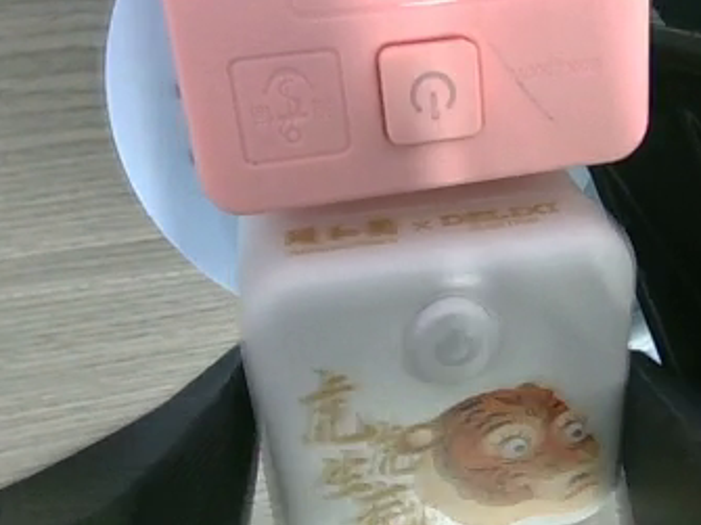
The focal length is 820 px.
### how far sideways is the white tiger-print block seen at x=436, y=373 from the tool tip
(Unit: cm) Number only. Count right as positive.
-0.1

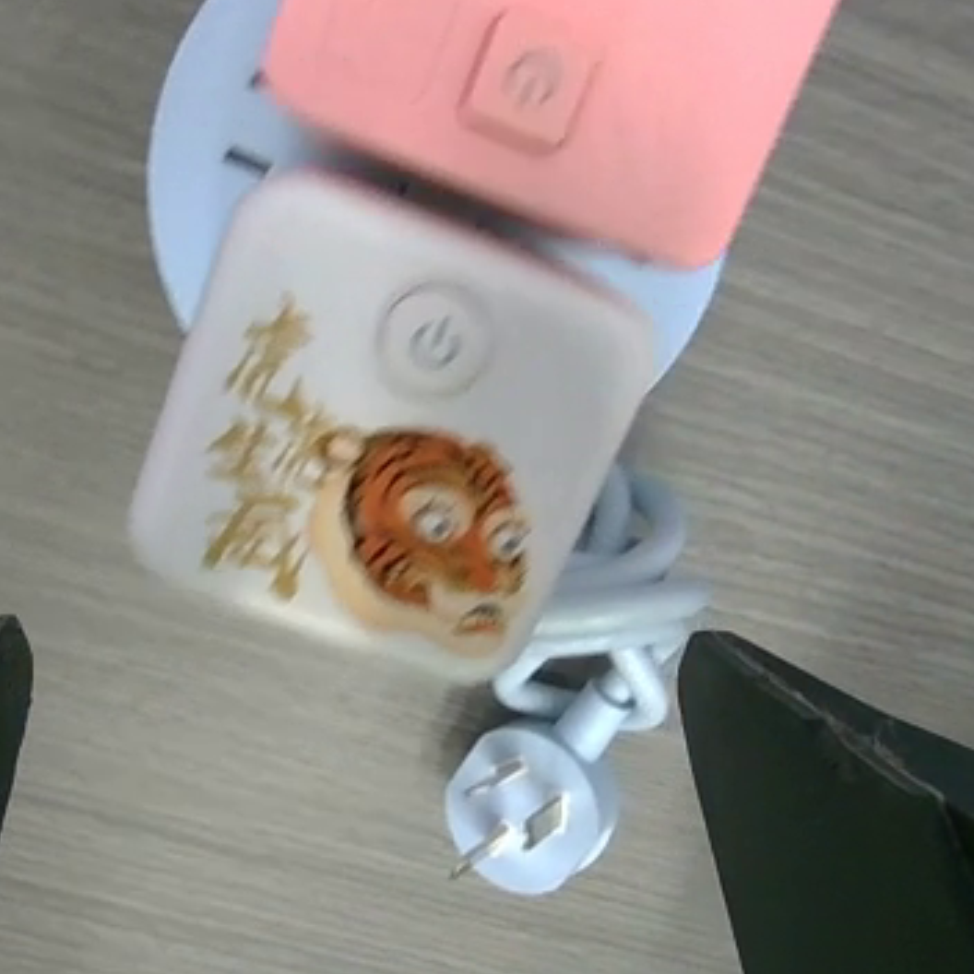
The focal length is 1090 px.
### how far sideways is the white three-prong plug seen at x=532, y=809 from the tool tip
(Unit: cm) Number only. Use signs: + is right.
3.4

